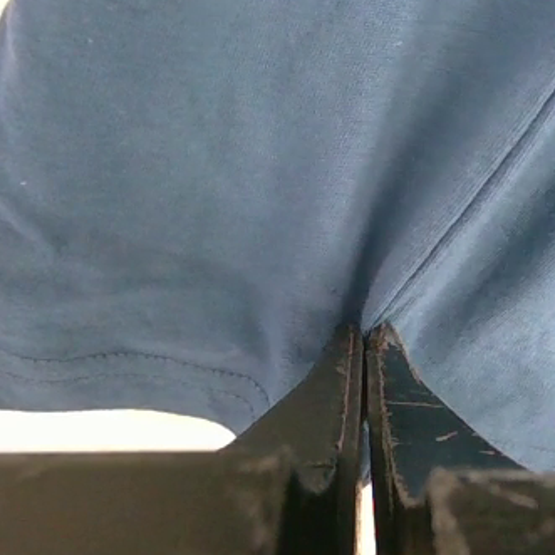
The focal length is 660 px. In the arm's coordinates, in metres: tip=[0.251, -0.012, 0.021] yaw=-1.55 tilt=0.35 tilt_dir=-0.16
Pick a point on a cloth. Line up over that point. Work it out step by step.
Cloth: at (373, 104)
Where the gripper would land: (367, 332)
Error right in the picture ≈ 0.001 m
Error up in the picture ≈ 0.054 m
Picture right, in the arm's axes = (cos(yaw), sin(yaw)) = (cos(-1.55), sin(-1.55)) = (0.021, -1.000)
Picture up, in the arm's axes = (-sin(yaw), cos(yaw)) = (1.000, 0.021)
Move = error right × picture right + error up × picture up = 0.001 × (0.021, -1.000) + 0.054 × (1.000, 0.021) = (0.054, 0.000) m
New position = tip + move = (0.251, -0.012) + (0.054, 0.000) = (0.305, -0.012) m
Distance to move = √(0.054² + 0.000²) = 0.054 m
Lined up before moving (within 0.02 m)? 0.054 ≥ 0.02, so no
